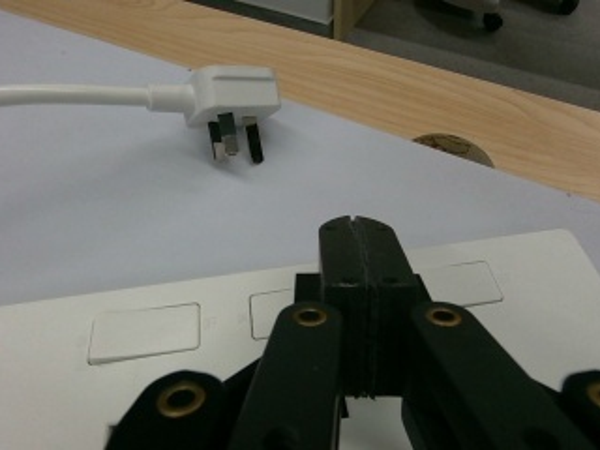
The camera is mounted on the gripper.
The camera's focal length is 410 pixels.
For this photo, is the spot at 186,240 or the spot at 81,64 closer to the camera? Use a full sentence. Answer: Of the two, the spot at 186,240 and the spot at 81,64, the one nearest the camera is the spot at 186,240.
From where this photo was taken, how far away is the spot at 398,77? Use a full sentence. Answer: Looking through the camera, the spot at 398,77 is about 10 inches away.
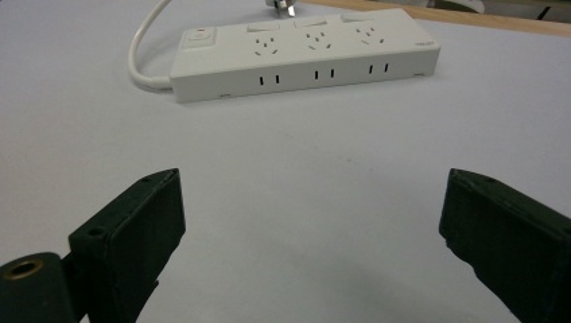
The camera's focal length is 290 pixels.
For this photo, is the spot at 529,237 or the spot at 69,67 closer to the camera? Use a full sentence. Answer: Of the two, the spot at 529,237 and the spot at 69,67, the one nearest the camera is the spot at 529,237.
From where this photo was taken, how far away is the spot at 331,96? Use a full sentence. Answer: Looking through the camera, the spot at 331,96 is about 9 inches away.
